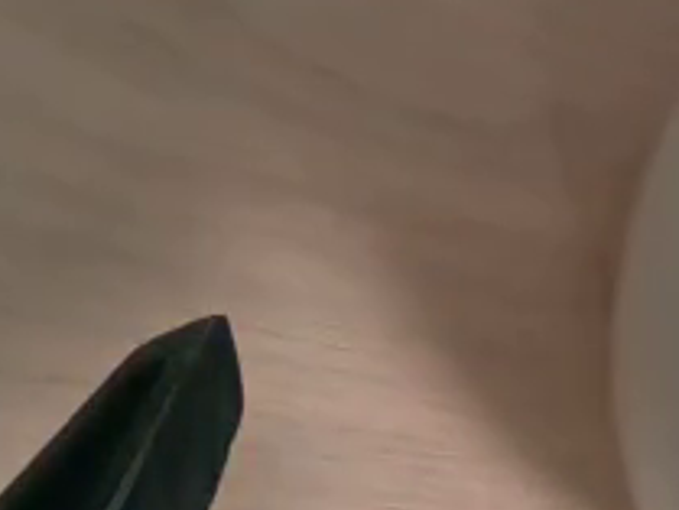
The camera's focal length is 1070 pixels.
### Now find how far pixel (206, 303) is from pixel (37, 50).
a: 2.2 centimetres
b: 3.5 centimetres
b

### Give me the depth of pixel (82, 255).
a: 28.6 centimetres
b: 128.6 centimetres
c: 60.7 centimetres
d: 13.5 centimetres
d

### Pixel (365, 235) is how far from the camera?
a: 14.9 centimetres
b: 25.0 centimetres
a

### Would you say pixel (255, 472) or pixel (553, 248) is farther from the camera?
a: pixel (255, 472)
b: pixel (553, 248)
b

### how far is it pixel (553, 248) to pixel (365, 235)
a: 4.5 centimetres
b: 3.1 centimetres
b

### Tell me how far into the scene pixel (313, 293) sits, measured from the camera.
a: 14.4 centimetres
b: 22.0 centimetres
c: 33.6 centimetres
a

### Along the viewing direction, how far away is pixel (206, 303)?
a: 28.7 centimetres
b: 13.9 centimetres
b

